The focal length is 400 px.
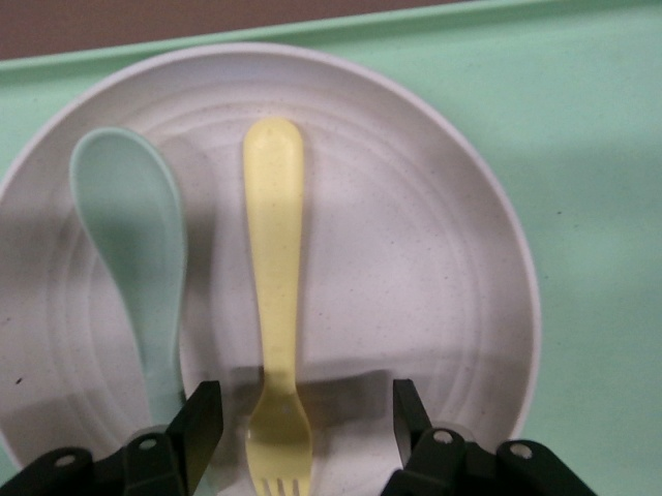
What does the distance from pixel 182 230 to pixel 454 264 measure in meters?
0.103

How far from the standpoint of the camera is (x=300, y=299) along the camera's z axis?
0.523ft

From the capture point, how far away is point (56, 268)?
0.151 m

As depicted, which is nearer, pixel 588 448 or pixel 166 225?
pixel 166 225

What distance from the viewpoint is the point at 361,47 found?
0.490ft

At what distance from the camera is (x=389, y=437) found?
0.166 metres

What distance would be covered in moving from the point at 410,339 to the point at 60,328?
5.41 inches

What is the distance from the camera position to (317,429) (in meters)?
0.166

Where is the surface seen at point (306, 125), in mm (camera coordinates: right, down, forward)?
(-10, -46, 149)

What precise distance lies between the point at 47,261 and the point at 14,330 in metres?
0.027

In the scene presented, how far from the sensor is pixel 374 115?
0.143 meters

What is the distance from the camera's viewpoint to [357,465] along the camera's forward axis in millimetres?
169

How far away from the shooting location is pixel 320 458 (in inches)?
6.60

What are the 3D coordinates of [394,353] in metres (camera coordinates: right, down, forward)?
(0.025, 0.042, 0.162)

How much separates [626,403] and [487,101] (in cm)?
13.6

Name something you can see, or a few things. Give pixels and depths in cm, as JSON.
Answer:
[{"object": "small yellow plastic fork", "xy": [276, 300], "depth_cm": 15.0}, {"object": "grey-green plastic spoon", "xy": [136, 259], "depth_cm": 14.7}]
